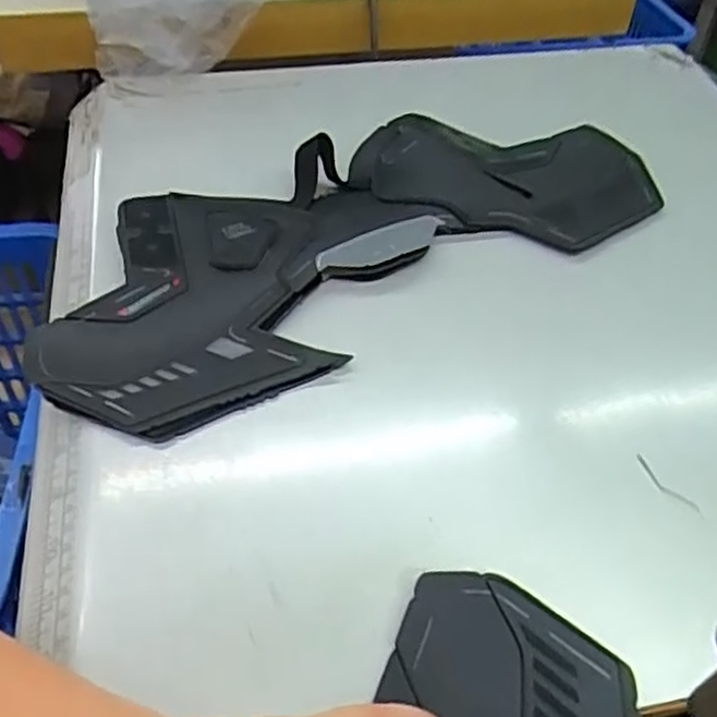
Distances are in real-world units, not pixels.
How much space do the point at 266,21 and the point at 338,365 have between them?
14.61 inches

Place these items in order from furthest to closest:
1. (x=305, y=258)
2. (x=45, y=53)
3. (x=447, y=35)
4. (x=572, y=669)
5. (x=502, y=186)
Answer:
1. (x=447, y=35)
2. (x=45, y=53)
3. (x=502, y=186)
4. (x=305, y=258)
5. (x=572, y=669)

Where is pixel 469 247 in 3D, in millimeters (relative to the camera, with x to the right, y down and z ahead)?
(68, -68, 459)

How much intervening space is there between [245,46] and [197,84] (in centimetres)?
7.5

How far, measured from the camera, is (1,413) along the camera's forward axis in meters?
0.82

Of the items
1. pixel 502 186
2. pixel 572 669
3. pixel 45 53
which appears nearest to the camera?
pixel 572 669

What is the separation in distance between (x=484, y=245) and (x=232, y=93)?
0.849 feet

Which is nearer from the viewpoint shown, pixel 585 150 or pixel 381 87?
pixel 585 150

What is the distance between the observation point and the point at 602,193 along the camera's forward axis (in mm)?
504

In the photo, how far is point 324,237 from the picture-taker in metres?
0.43

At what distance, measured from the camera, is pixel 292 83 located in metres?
0.60

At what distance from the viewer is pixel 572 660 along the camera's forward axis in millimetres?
287

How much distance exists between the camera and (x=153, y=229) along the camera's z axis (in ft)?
1.45

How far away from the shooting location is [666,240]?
1.587ft

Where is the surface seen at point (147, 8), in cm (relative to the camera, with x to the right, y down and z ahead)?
(-15.2, -25.2, 53.8)

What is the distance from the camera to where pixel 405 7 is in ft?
2.19

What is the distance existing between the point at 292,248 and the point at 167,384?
0.359 feet

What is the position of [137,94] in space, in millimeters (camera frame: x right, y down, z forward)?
(-168, -201, 568)

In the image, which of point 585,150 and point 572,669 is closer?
point 572,669

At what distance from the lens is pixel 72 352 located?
38.8 cm

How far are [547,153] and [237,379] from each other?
0.980 feet

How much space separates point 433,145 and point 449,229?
0.08 m

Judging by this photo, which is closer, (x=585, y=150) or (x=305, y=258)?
(x=305, y=258)
